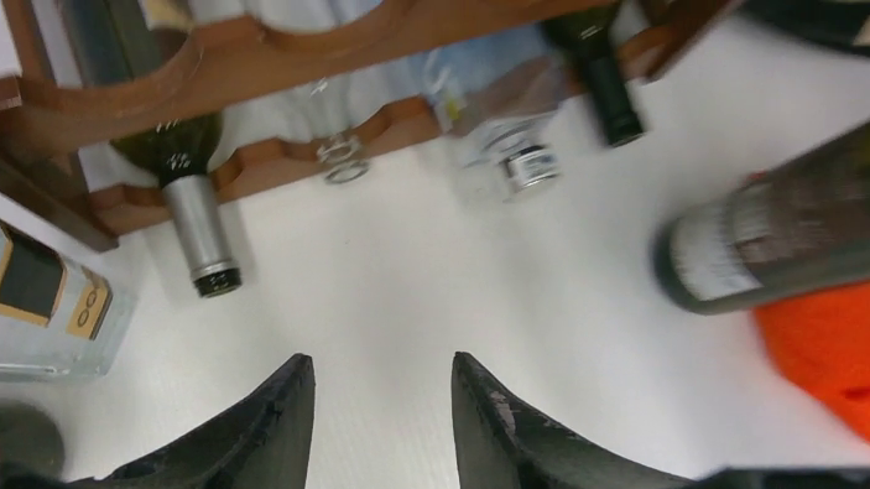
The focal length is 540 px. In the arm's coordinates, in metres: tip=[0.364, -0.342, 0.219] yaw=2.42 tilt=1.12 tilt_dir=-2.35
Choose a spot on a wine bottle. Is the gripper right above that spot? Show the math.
Wine bottle: at (126, 34)
Going straight down, the gripper lands at: (350, 399)
Offset right in the picture ≈ -0.131 m
Offset up in the picture ≈ 0.199 m
Picture right, in the arm's axes = (cos(yaw), sin(yaw)) = (cos(2.42), sin(2.42)) = (-0.751, 0.661)
Picture up, in the arm's axes = (-sin(yaw), cos(yaw)) = (-0.661, -0.751)
Move = offset right * picture right + offset up * picture up = -0.131 * (-0.751, 0.661) + 0.199 * (-0.661, -0.751) = (-0.033, -0.236) m
Goal = tip + move = (0.364, -0.342) + (-0.033, -0.236) = (0.331, -0.578) m
Length of the move = sqrt((-0.033)^2 + (-0.236)^2) = 0.238 m
Lined up (within 0.02 m)? 0.238 >= 0.02, so no
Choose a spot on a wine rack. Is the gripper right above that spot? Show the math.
Wine rack: at (10, 124)
Going straight down, the gripper lands at: (350, 399)
Offset right in the picture ≈ -0.142 m
Offset up in the picture ≈ 0.101 m
Picture right, in the arm's axes = (cos(yaw), sin(yaw)) = (cos(2.42), sin(2.42)) = (-0.751, 0.661)
Picture up, in the arm's axes = (-sin(yaw), cos(yaw)) = (-0.661, -0.751)
Move = offset right * picture right + offset up * picture up = -0.142 * (-0.751, 0.661) + 0.101 * (-0.661, -0.751) = (0.040, -0.170) m
Goal = tip + move = (0.364, -0.342) + (0.040, -0.170) = (0.404, -0.512) m
Length of the move = sqrt(0.040^2 + (-0.170)^2) = 0.175 m
Lined up (within 0.02 m)? 0.175 >= 0.02, so no
